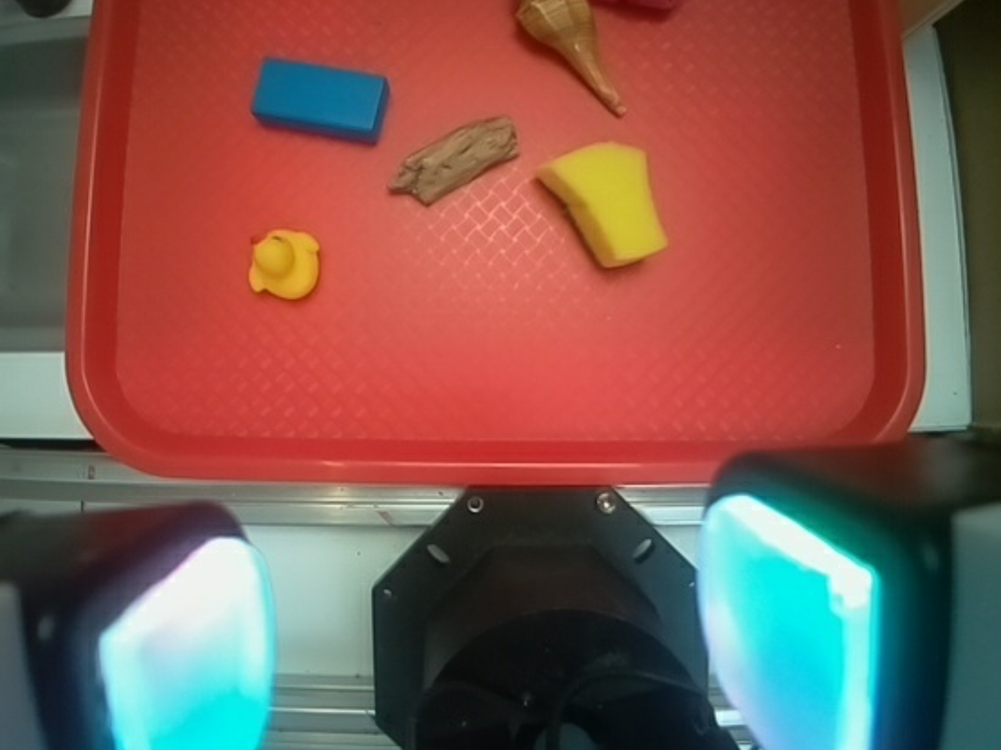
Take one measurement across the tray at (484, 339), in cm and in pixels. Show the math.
Real size ≈ 40.2 cm
Opposite edges: (76, 187), (913, 187)
Size in pixels = 913 - 76 = 837 px
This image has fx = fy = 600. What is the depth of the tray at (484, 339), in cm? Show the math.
Distance = focal length * real size / size in pixels = 600 * 40.2 / 837 = 28.8 cm
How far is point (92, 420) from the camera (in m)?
0.263
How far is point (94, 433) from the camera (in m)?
0.263
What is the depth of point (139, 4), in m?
0.289
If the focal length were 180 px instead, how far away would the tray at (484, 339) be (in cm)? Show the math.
Distance = focal length * real size / size in pixels = 180 * 40.2 / 837 = 8.6 cm
